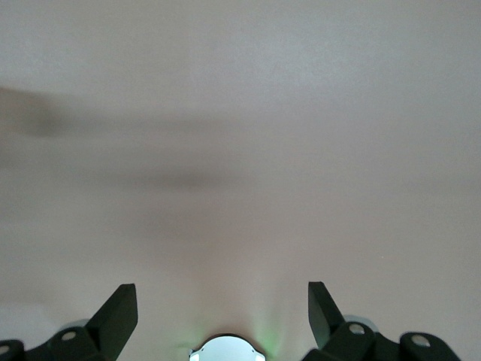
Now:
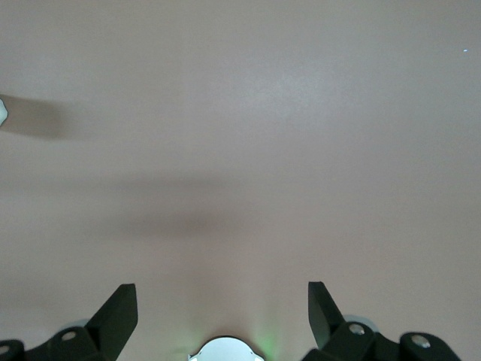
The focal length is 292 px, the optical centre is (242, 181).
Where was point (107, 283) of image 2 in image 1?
[107, 279]
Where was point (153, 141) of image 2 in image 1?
[156, 138]
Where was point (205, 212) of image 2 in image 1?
[211, 215]
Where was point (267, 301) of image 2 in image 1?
[270, 303]
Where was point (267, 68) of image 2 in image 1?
[288, 61]
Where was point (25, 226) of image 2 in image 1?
[21, 221]
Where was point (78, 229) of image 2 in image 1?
[76, 226]
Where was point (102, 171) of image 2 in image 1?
[100, 168]
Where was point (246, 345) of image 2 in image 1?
[248, 343]
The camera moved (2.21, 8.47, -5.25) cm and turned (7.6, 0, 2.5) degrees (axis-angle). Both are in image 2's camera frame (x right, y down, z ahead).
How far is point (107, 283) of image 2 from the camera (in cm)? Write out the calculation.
In image 1: (107, 279)
Lens distortion: small
With the camera's turn undone = (107, 279) rotated by (-7.6, 0, -2.5) degrees = (105, 331)
Shift in y = 331 - 283 = 48 px
Pixels from centre = 331 - 181 = 150 px
Depth = (focal length * move down - pixels from centre * move ahead) / shift = (292 * 8.47 - 150 * (-5.25)) / 48 = (2473.24 - (-787.5)) / 48 = 3260.74 / 48 = 67.9 cm
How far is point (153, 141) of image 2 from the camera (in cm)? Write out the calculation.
In image 1: (156, 138)
Lens distortion: small
With the camera's turn undone = (156, 138) rotated by (-7.6, 0, -2.5) degrees = (156, 181)
Shift in y = 181 - 141 = 40 px
Pixels from centre = 181 - 181 = 0 px
Depth = (focal length * move down - pixels from centre * move ahead) / shift = (292 * 8.47 - 0 * (-5.25)) / 40 = (2473.24 - 0) / 40 = 2473.24 / 40 = 61.8 cm
